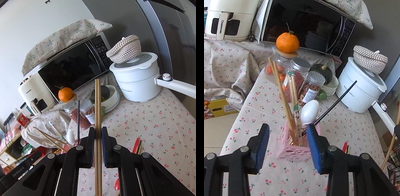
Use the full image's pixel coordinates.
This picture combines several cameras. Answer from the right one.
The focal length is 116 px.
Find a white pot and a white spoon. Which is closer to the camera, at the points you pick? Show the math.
White pot: pixel (360, 90), depth ~ 39.4 cm
White spoon: pixel (309, 111), depth ~ 22.5 cm
Depths: 22.5 < 39.4
Closer to the camera: white spoon
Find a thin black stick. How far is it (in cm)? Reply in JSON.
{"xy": [335, 103], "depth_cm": 23.2}
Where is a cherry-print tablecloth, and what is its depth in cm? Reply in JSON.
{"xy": [285, 182], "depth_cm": 21.2}
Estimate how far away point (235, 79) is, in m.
0.52
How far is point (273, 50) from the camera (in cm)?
46.0
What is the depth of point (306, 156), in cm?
22.8
